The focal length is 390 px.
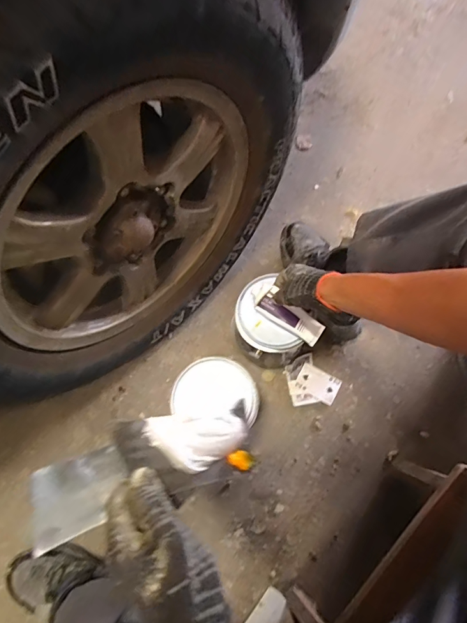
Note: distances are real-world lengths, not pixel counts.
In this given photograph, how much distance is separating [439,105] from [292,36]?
81.4 cm

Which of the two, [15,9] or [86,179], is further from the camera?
[86,179]

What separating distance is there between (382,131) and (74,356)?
94.3cm

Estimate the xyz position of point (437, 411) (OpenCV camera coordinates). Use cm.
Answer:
(39.6, 19.4, 75.5)

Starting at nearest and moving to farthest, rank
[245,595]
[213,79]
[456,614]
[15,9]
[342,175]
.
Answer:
[15,9] → [456,614] → [213,79] → [245,595] → [342,175]

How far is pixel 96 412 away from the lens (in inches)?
31.14

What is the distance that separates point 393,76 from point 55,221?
3.463 ft

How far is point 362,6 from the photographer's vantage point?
112.1cm

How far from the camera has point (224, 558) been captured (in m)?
0.69

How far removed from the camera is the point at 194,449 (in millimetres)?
339

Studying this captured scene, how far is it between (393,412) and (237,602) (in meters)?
0.44

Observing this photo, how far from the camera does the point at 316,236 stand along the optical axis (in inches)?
34.00

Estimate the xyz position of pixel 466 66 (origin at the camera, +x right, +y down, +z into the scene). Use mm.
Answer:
(654, -688, 1093)

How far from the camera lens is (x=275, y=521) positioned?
70.7 centimetres

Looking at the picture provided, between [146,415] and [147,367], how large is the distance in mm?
100

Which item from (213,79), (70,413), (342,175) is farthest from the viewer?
(342,175)

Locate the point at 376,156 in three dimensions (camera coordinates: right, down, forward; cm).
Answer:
(37.1, -40.2, 100.7)

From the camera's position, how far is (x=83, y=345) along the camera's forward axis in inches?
24.83

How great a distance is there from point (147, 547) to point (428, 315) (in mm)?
335

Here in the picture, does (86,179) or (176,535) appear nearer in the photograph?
(176,535)

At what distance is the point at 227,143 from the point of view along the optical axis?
590 mm

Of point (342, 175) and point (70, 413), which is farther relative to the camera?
point (342, 175)

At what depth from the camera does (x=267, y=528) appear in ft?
2.30
